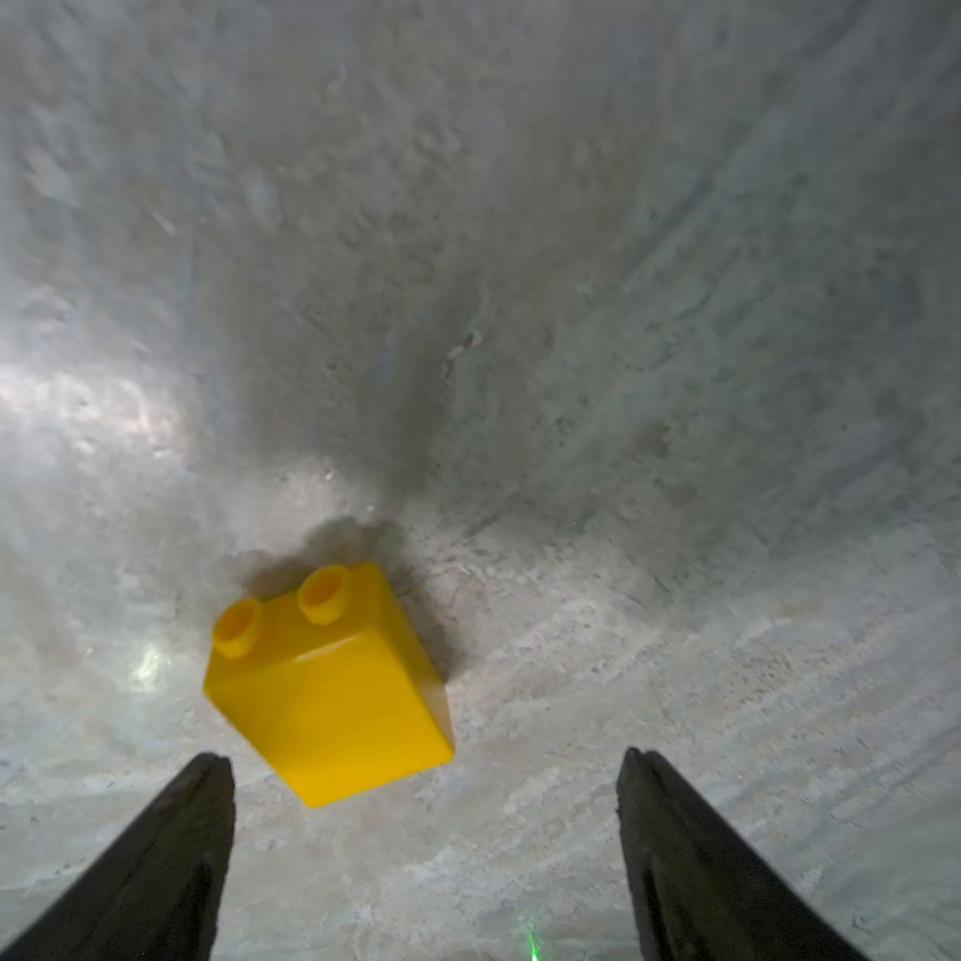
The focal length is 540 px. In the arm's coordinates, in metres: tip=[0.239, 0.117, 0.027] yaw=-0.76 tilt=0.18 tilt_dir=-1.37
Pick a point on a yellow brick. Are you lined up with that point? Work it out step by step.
Yellow brick: pixel (325, 685)
Where the gripper would land: (416, 752)
Gap right in the picture ≈ -0.016 m
Gap up in the picture ≈ 0.019 m
Picture right, in the arm's axes = (cos(yaw), sin(yaw)) = (cos(-0.76), sin(-0.76)) = (0.725, -0.689)
Picture up, in the arm's axes = (-sin(yaw), cos(yaw)) = (0.689, 0.725)
Move = gap right × picture right + gap up × picture up = -0.016 × (0.725, -0.689) + 0.019 × (0.689, 0.725) = (0.001, 0.025) m
New position = tip + move = (0.239, 0.117) + (0.001, 0.025) = (0.240, 0.142) m
Length of the move = √(0.001² + 0.025²) = 0.025 m
Lined up (within 0.02 m)? 0.025 ≥ 0.02, so no
